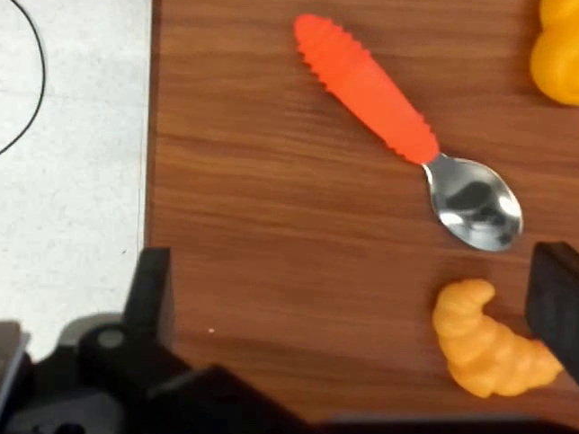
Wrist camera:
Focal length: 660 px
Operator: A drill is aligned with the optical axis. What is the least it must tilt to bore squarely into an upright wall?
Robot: 72 degrees
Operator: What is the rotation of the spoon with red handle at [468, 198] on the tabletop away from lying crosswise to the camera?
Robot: 44 degrees
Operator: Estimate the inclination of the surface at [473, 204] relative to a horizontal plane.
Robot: 9 degrees
